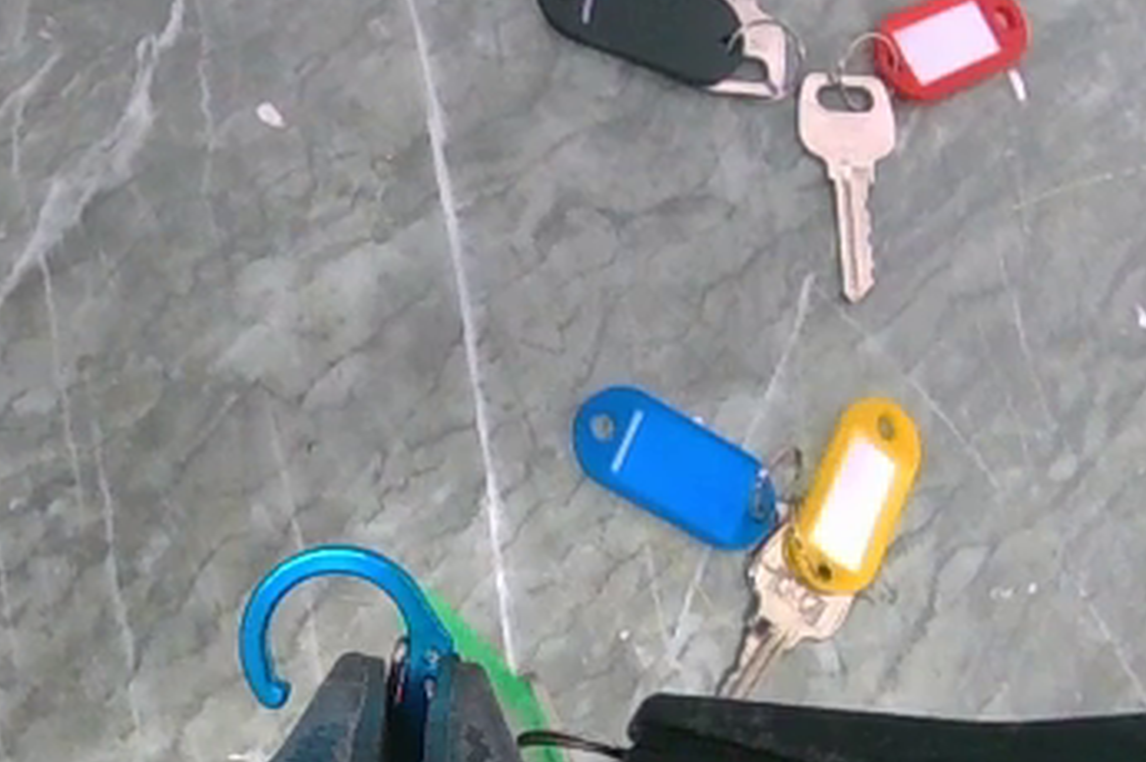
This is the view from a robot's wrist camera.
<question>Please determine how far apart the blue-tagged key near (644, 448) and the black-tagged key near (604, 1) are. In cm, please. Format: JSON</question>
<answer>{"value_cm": 9.7}</answer>
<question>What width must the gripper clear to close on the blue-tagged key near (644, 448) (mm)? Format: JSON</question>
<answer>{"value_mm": 21}</answer>
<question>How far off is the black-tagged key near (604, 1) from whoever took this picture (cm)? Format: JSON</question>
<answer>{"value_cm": 27.7}</answer>
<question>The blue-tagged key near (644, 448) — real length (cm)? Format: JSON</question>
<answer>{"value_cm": 4.9}</answer>
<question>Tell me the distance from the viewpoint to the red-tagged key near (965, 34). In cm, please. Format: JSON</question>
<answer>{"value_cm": 30.9}</answer>
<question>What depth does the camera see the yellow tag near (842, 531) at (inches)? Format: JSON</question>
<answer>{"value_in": 11.1}</answer>
